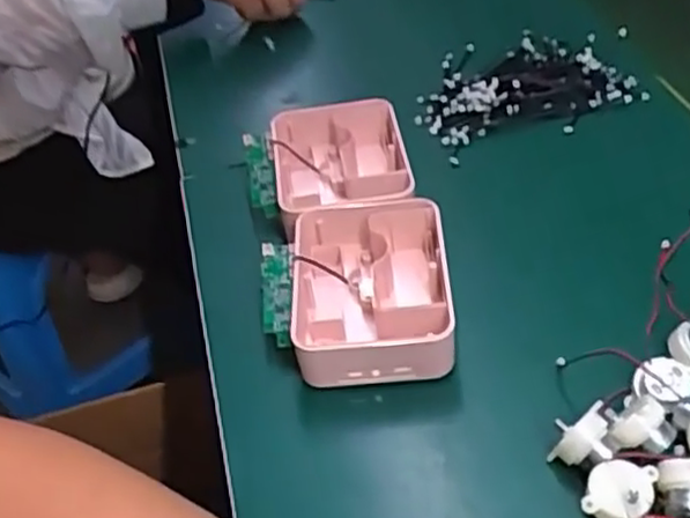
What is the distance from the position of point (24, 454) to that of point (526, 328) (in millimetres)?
322

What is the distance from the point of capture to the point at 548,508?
42.8 centimetres

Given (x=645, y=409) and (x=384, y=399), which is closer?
(x=645, y=409)

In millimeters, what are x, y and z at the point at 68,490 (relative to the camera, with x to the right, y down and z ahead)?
(-114, 96, 332)

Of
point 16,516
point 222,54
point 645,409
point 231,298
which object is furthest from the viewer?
point 222,54

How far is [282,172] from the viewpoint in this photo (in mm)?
619

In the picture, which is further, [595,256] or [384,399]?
[595,256]

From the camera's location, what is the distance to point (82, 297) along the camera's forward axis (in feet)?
4.56

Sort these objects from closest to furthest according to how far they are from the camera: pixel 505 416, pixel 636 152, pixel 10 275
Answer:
pixel 505 416 < pixel 636 152 < pixel 10 275

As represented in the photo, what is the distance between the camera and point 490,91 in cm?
68.3

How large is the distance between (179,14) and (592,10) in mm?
524

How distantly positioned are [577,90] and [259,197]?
11.72 inches

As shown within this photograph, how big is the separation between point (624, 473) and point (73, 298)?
116.5cm

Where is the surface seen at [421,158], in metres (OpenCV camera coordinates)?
(0.063, -0.083, 0.656)

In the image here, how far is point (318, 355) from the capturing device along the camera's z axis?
47.2cm

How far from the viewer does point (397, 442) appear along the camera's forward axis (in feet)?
1.57

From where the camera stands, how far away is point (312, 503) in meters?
0.46

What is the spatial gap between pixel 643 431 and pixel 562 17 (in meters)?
0.74

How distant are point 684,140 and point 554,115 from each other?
0.12 m

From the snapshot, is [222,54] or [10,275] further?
[10,275]

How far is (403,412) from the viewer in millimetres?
494

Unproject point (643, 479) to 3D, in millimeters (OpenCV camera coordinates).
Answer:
(152, 112, 398)

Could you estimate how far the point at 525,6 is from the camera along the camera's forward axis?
3.274 feet
